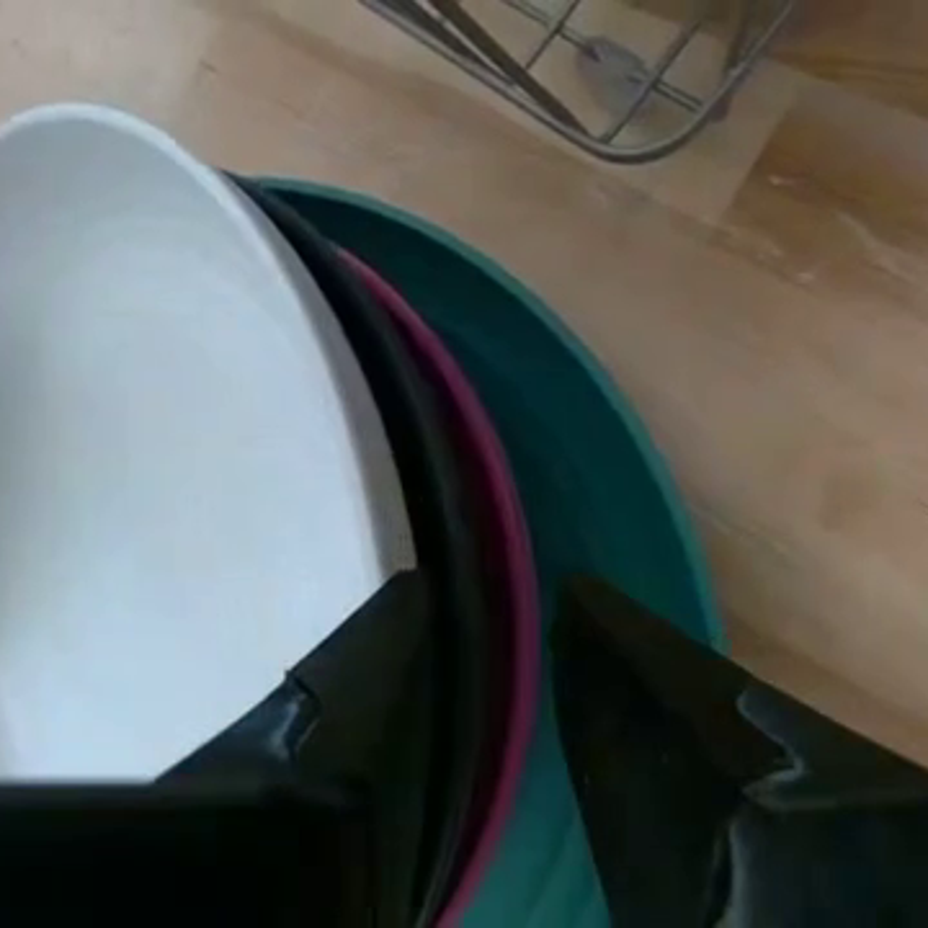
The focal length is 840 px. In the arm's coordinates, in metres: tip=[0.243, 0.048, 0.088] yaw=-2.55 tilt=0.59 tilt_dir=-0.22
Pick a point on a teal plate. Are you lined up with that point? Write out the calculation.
Teal plate: at (609, 524)
Spot straight below the gripper: (640, 570)
Error right in the image: about -0.004 m
Error up in the image: about 0.011 m
Image right, in the arm's axes = (cos(yaw), sin(yaw)) = (cos(-2.55), sin(-2.55)) = (-0.830, -0.558)
Image up, in the arm's axes = (-sin(yaw), cos(yaw)) = (0.558, -0.830)
Move = error right * image right + error up * image up = -0.004 * (-0.830, -0.558) + 0.011 * (0.558, -0.830) = (0.009, -0.007) m
New position = tip + move = (0.243, 0.048) + (0.009, -0.007) = (0.252, 0.041) m
Distance to move = sqrt(0.009^2 + (-0.007)^2) = 0.011 m
Lined up (within 0.02 m)? 0.011 < 0.02, so yes
